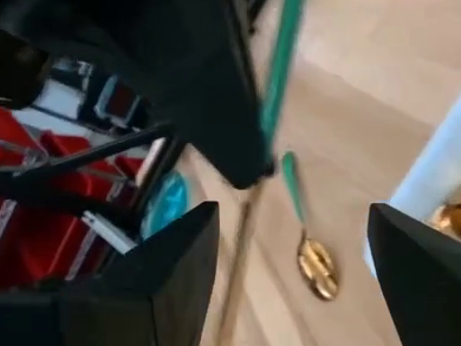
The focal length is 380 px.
how far do the fingers have to go forward to get to the teal handle seen at column 287, row 160
A: 0.520 m B: 0.165 m C: 0.922 m D: 0.293 m
D: 0.293 m
